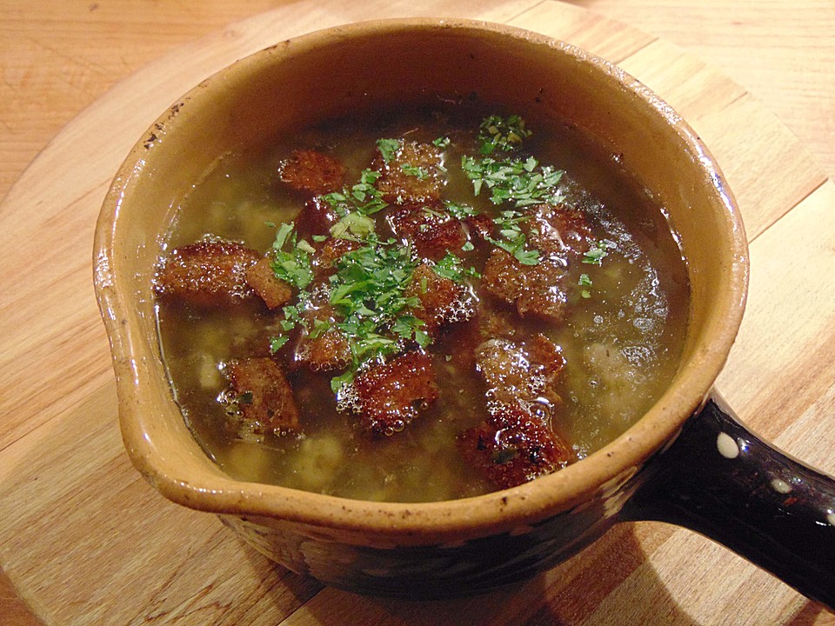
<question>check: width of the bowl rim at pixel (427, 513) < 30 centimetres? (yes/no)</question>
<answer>yes</answer>
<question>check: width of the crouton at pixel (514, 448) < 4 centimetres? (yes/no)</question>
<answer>yes</answer>
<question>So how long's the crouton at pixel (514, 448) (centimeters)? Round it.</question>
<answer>3 centimetres</answer>
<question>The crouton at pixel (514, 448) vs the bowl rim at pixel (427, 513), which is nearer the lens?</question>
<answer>the bowl rim</answer>
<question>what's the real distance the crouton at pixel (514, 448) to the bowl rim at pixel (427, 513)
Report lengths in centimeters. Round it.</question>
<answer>4 centimetres</answer>
